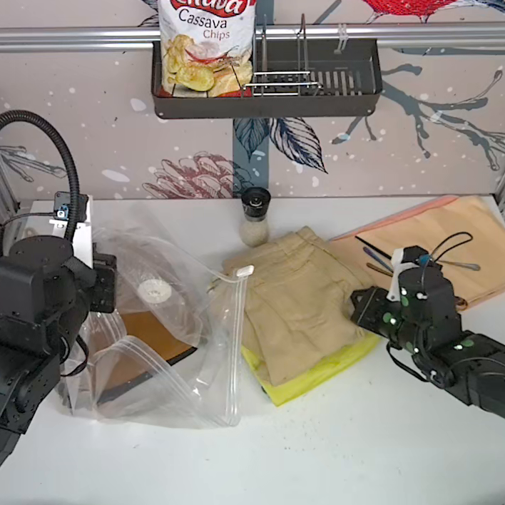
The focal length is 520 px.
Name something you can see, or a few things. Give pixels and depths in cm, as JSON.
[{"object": "black lid pepper grinder", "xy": [255, 199], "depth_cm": 107.8}]
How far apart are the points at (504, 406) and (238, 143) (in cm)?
79.5
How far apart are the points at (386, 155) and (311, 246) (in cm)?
38.7
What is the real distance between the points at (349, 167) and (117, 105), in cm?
55.5
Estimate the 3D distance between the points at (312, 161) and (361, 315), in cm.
54.4
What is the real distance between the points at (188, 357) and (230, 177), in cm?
47.7
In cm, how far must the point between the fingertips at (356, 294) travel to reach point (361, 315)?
11.4
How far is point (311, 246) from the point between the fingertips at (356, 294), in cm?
13.9
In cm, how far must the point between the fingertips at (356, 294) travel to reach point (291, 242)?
18.3
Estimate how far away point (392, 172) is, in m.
1.244
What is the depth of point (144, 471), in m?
0.846
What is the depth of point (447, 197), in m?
1.227
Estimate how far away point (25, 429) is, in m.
0.469
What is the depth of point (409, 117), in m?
1.146
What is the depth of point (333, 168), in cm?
124.3
